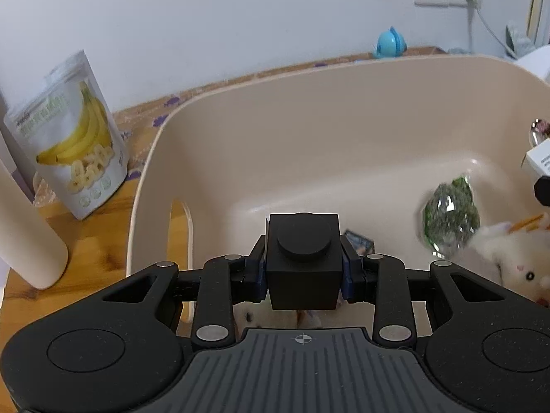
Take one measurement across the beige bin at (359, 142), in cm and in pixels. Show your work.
True span ≈ 14.4 cm
Edges: (371, 61), (374, 243)
Span in pixels = √((374 − 371)² + (243 − 61)²) = 182 px
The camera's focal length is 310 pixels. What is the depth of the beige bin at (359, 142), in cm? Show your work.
Distance = focal length × true span / span in pixels = 310 × 14.4 / 182 = 24.5 cm
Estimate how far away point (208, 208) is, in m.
0.23
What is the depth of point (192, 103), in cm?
20.0
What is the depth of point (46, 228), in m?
0.22
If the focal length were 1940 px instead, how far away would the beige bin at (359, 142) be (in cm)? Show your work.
Distance = focal length × true span / span in pixels = 1940 × 14.4 / 182 = 153.5 cm
